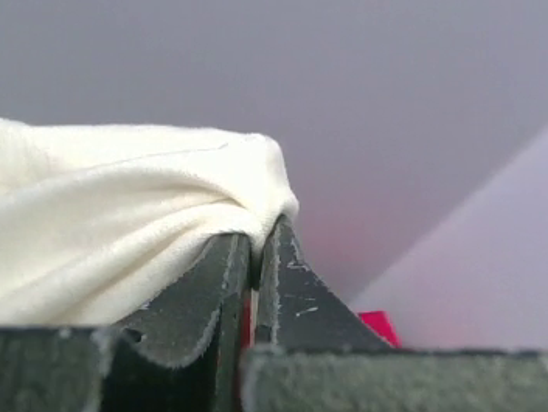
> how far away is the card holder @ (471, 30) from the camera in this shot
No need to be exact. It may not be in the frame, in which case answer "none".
none
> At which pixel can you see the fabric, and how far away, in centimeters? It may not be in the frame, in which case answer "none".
(58, 212), 15 centimeters
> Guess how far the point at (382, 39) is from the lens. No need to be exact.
Roughly 71 centimeters
